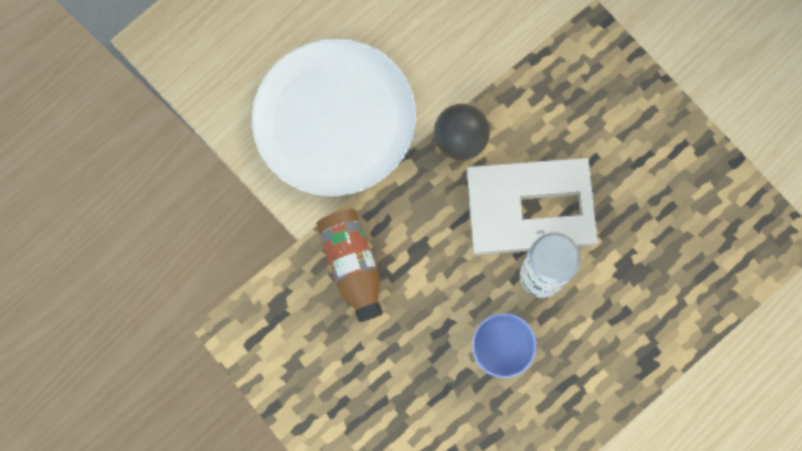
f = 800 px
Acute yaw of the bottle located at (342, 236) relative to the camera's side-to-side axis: 71°
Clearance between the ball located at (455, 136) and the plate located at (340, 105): 27 millimeters
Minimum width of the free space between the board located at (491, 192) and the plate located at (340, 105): 74 millimeters
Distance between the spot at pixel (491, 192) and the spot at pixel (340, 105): 216 millimeters
